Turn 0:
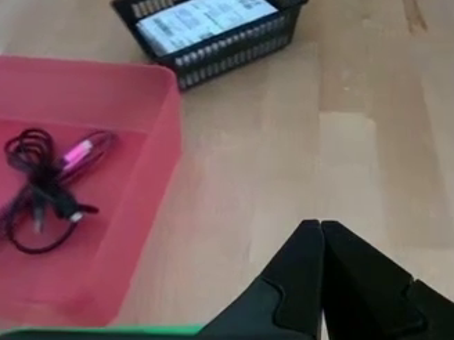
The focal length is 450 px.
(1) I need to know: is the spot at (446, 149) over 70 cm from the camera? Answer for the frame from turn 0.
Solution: No
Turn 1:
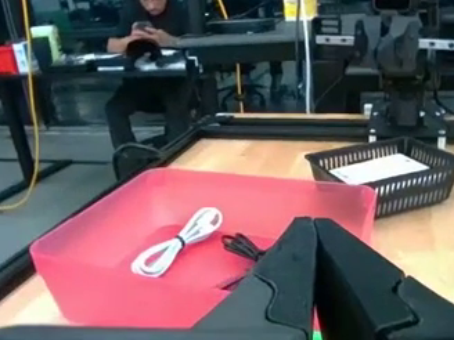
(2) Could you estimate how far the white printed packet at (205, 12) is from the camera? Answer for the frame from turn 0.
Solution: It's 43.2 cm away.
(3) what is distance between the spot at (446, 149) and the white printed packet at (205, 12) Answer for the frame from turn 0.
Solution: Somewhere around 25.4 cm.
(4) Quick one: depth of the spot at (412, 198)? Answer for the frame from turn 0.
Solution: Roughly 32.1 cm.
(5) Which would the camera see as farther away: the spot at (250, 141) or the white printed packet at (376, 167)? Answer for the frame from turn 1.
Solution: The spot at (250, 141) is the more distant one.
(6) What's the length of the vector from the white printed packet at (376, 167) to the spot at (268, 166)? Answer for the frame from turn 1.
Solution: Roughly 18.4 cm in a straight line.
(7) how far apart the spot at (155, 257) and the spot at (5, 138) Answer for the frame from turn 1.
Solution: Estimated: 391.6 cm.
